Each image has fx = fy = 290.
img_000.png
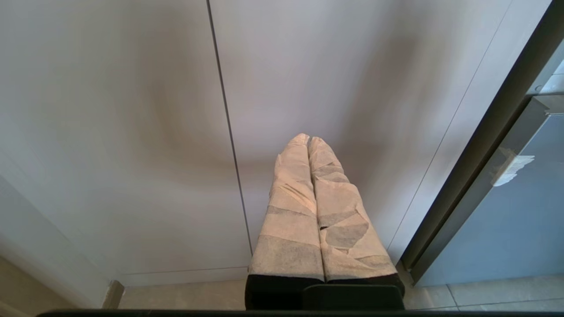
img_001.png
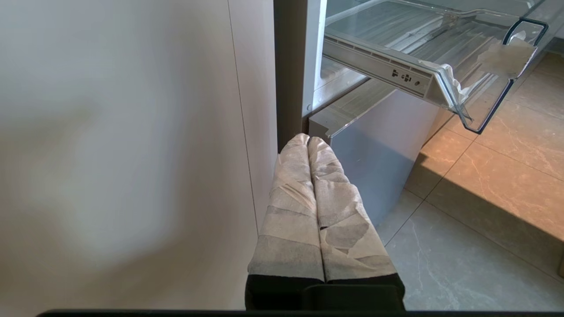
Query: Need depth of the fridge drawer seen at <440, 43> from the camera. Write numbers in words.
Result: Sixty-seven centimetres
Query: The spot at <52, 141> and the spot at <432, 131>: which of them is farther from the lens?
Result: The spot at <432, 131>
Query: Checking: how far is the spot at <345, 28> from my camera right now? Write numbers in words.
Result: Fifty-three centimetres
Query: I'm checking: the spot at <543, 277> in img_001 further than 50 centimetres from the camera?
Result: Yes
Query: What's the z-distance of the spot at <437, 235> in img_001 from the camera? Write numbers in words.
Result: One hundred nineteen centimetres
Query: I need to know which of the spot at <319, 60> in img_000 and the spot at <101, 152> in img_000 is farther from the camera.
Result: The spot at <101, 152> in img_000
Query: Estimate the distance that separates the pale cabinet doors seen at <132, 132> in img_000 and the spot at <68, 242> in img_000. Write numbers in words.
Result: Forty-two centimetres
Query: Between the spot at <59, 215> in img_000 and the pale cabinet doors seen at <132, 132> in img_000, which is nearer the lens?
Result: The pale cabinet doors seen at <132, 132> in img_000
